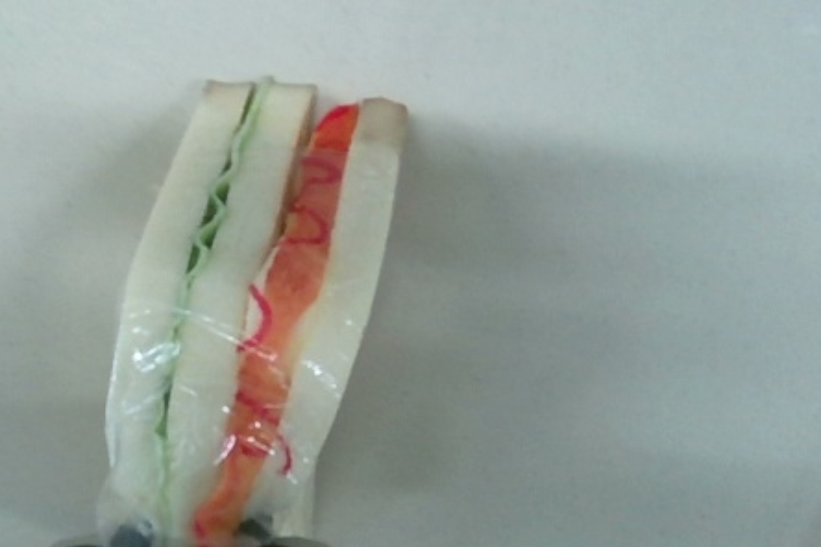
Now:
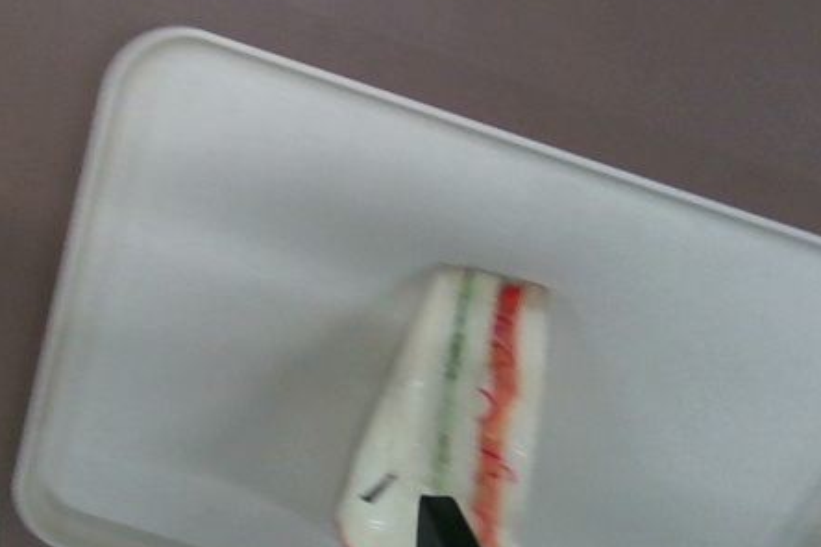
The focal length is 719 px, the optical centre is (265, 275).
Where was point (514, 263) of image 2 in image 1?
[337, 62]
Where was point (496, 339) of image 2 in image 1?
[301, 198]
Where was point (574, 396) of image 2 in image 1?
[482, 293]
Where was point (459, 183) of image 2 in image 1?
out of view
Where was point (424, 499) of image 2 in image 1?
on the gripper
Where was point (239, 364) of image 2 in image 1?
out of view
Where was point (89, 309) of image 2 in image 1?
out of view
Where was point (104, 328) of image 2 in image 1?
out of view
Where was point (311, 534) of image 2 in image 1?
out of view
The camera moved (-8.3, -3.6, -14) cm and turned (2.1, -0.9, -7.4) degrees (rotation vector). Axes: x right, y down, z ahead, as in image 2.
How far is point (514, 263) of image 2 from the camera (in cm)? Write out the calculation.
Match in image 1: (337, 62)
Lens distortion: small
Corrected for the turn = (337, 62) rotated by (-2.1, 0.9, 7.4) degrees = (373, 102)
Disparity in y = 102 - 263 = -161 px
Pixels from centre = 102 - 275 = -173 px
Depth = (focal length * move down - pixels from centre * move ahead) / disparity = (719 * (-3.6) - (-173) * (-14)) / (-161) = (-2588.4 - 2422) / (-161) = -5010.4 / (-161) = 31.1 cm
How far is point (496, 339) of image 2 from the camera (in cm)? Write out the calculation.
Match in image 1: (301, 198)
Lens distortion: small
Corrected for the turn = (301, 198) rotated by (-2.1, 0.9, 7.4) degrees = (320, 230)
Disparity in x = 320 - 496 = -176 px
Pixels from centre = 320 - 265 = 55 px
Depth = (focal length * move right - pixels from centre * move ahead) / disparity = (719 * (-8.3) - 55 * (-14)) / (-176) = (-5967.7 - (-770)) / (-176) = -5197.7 / (-176) = 29.5 cm
